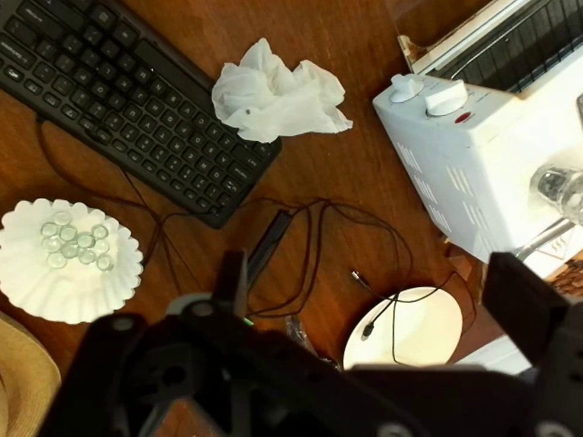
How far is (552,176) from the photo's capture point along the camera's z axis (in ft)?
1.387

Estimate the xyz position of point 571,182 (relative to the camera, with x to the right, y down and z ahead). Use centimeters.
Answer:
(24.6, -3.2, 39.9)

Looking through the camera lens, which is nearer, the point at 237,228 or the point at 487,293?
the point at 487,293

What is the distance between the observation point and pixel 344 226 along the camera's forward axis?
639 millimetres

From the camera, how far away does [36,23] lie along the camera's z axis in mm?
407

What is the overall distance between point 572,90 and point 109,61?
17.45 inches

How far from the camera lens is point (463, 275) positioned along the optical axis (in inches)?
29.55

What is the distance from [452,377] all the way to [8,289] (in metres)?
0.509

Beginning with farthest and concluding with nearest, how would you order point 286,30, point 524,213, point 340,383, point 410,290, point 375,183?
point 410,290, point 375,183, point 286,30, point 524,213, point 340,383

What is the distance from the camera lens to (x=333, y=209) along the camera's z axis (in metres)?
0.621

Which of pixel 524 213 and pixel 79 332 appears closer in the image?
pixel 524 213

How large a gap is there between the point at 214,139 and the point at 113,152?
11.1 centimetres

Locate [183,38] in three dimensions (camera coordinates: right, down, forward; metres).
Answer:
(-0.116, -0.192, 0.473)

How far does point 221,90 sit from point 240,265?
1.232ft

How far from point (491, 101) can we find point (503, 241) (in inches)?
6.24

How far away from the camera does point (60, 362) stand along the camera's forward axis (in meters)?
0.573

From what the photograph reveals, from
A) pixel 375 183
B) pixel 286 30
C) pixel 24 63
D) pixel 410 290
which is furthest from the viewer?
pixel 410 290

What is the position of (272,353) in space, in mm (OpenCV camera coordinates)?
(-4, 28, 91)

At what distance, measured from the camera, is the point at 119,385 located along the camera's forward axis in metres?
0.087

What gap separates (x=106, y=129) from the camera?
463 mm

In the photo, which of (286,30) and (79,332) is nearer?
(286,30)

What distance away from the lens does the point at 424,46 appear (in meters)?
0.569

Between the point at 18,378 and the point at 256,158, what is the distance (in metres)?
0.403
